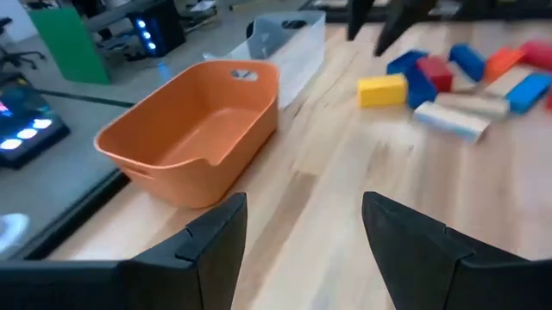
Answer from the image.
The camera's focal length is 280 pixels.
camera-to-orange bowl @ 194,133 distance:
40.7 cm.
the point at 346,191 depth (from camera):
28.8 cm.
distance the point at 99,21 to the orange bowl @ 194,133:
312.3 cm.
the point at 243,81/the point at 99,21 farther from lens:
The point at 99,21.
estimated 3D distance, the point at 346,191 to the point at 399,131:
11.7 cm.
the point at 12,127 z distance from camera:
198.3 cm.
